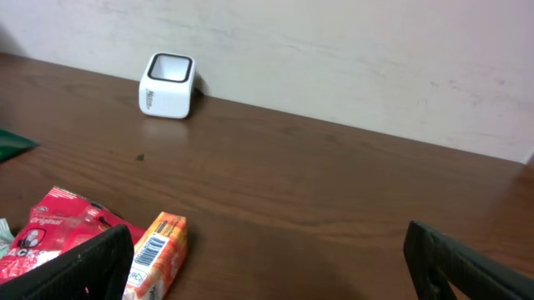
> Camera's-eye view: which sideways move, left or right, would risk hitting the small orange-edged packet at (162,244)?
left
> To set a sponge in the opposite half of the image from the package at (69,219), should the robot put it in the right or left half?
right
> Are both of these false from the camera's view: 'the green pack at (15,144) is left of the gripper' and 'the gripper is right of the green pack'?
no
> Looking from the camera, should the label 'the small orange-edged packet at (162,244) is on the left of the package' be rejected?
yes
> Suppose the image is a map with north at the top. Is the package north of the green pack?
no
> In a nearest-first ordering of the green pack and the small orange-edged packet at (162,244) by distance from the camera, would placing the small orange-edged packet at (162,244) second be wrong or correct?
wrong
